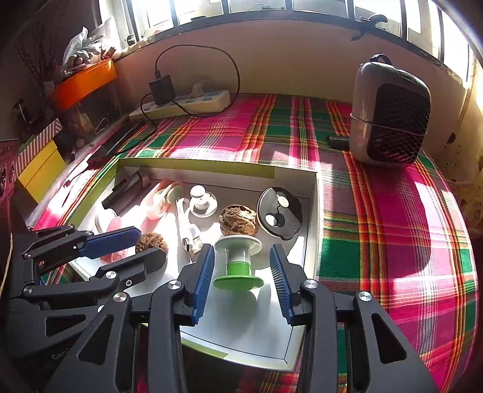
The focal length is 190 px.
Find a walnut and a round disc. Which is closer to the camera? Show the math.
Walnut: pixel (237, 219), depth ≈ 13.6 cm
Round disc: pixel (230, 283), depth ≈ 10.8 cm
Depths: 10.8 < 13.6
Closer: round disc
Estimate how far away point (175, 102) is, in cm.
34.0
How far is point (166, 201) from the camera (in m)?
0.178
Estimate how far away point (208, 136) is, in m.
0.277
